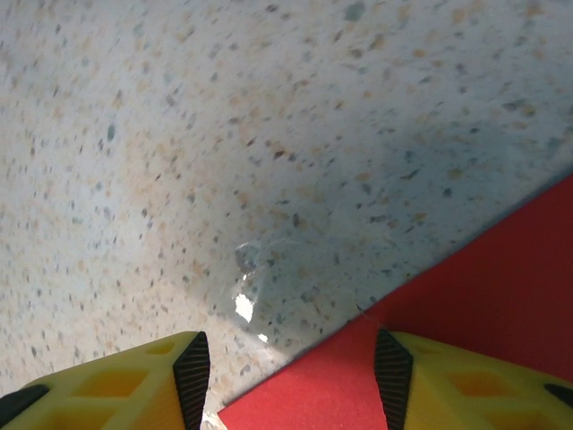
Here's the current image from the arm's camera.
> Work out whether point 327,313 or point 513,98 is the more distant one.
Point 327,313.
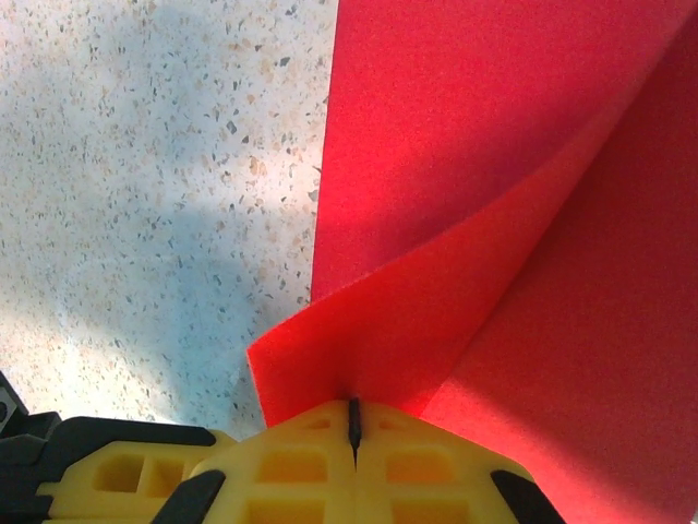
> Work out whether point 95,392 or point 543,73 is the more distant one.
Point 95,392.
